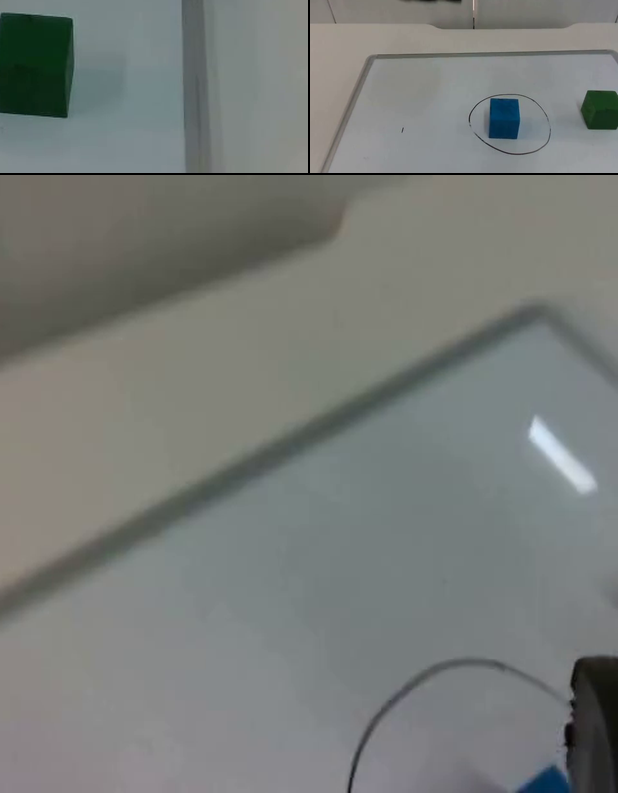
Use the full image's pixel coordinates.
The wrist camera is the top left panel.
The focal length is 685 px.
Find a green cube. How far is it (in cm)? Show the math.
Location: (30, 64)
Opposite edges: (27, 115), (35, 15)
Span in the image = √((35 − 27)² + (115 − 15)²) = 100 px
Physical span ≈ 6.8 cm
Depth = focal length × physical span / span in the image = 685 × 6.8 / 100 = 46.6 cm
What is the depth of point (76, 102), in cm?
47.8
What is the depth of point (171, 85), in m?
0.483
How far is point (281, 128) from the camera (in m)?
0.460
